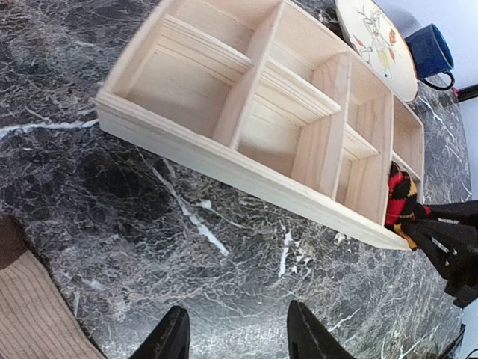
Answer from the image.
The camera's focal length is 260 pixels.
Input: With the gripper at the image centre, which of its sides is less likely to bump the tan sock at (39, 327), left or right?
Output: right
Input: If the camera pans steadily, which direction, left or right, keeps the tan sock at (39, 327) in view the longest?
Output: left
